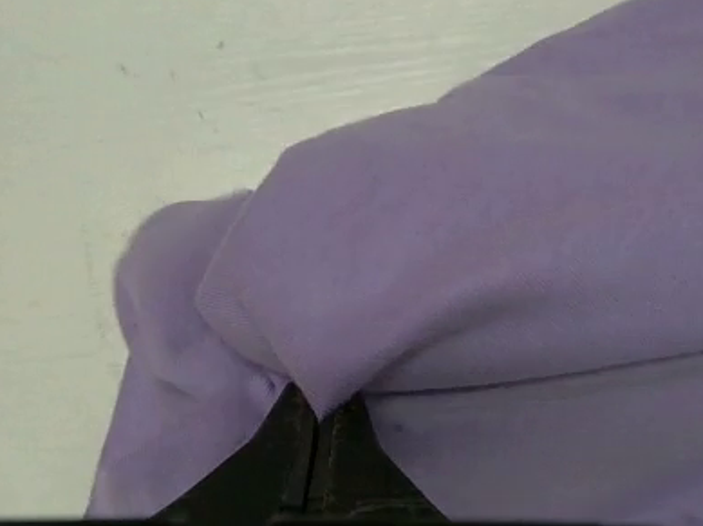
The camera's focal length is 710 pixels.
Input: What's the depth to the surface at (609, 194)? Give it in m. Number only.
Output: 0.176
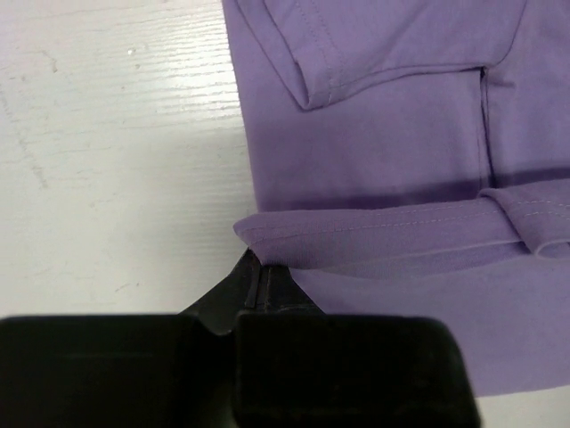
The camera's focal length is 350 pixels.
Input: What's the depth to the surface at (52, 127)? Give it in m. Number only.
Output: 0.190
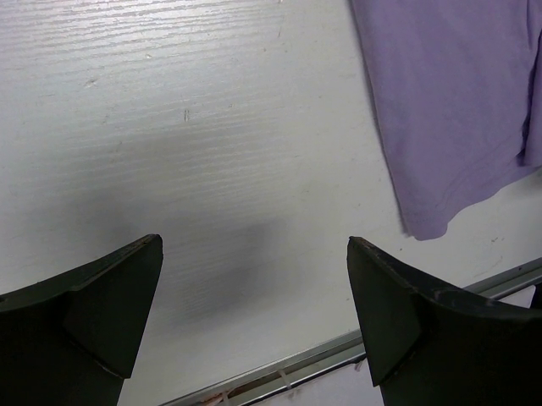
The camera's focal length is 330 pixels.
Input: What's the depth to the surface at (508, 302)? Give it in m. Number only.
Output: 0.346
